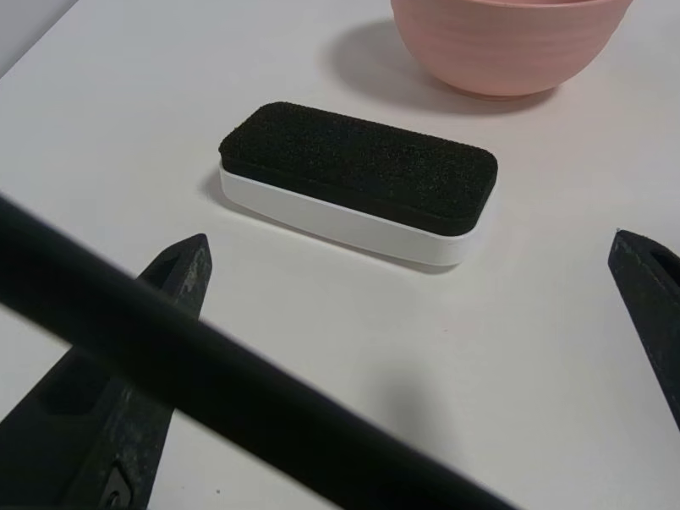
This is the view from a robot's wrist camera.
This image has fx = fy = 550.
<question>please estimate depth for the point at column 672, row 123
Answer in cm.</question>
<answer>32.2 cm.</answer>
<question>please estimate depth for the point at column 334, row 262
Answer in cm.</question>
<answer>24.5 cm.</answer>
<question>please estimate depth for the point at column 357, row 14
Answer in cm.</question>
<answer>44.8 cm.</answer>
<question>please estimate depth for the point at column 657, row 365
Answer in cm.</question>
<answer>10.1 cm.</answer>
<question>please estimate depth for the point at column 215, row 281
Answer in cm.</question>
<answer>23.8 cm.</answer>
